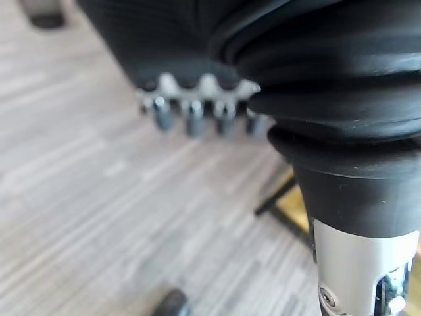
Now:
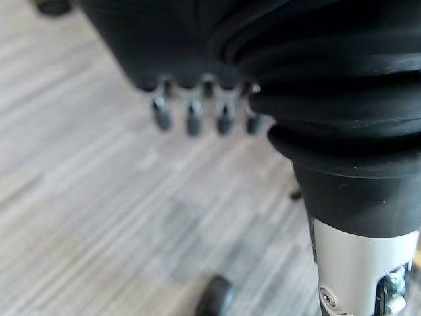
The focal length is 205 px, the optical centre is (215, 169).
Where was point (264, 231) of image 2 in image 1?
[227, 245]
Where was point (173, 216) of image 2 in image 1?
[135, 225]
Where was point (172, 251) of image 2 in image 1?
[128, 260]
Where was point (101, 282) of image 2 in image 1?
[47, 290]
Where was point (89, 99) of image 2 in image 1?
[65, 106]
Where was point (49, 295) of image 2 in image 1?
out of view
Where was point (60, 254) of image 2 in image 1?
[6, 257]
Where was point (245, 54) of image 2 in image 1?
on the gripper
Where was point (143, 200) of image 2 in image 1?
[106, 207]
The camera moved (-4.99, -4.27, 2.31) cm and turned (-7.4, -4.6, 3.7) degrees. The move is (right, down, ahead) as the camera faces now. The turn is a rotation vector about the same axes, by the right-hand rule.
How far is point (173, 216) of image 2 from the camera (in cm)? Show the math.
Match in image 1: (135, 225)
Lens distortion: small
With the camera's turn undone = (135, 225) rotated by (7.4, 4.6, -3.7) degrees = (158, 201)
Shift in x = 158 - 173 = -15 px
Pixels from centre = 158 - 215 = -57 px
Depth = (focal length * move right - pixels from centre * move ahead) / shift = (205 * (-4.99) - (-57) * 2.31) / (-15) = (-1022.95 - (-131.67)) / (-15) = -891.28 / (-15) = 59.4 cm
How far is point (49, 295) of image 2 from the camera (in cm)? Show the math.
Match in image 1: out of view, so can't triangulate
Depth by eye ≈ 48.7 cm
